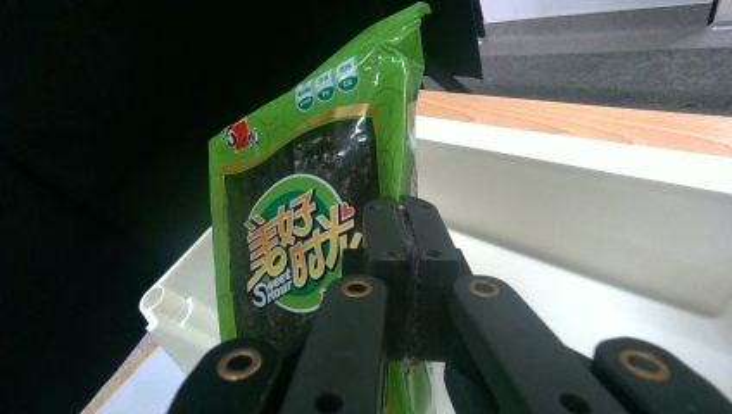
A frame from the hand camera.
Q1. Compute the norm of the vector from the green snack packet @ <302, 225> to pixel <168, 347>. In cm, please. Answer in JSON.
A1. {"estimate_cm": 16}

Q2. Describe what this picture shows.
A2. A black robotic gripper is in front of a green snack packet with Chinese lettering, with a white bin on a wooden surface behind it.

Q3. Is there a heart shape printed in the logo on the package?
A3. Yes, there is a small red heart in the logo.

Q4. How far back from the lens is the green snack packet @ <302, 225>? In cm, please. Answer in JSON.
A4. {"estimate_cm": 14}

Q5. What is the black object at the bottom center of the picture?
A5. It is a black robotic gripper with jointed fingers.

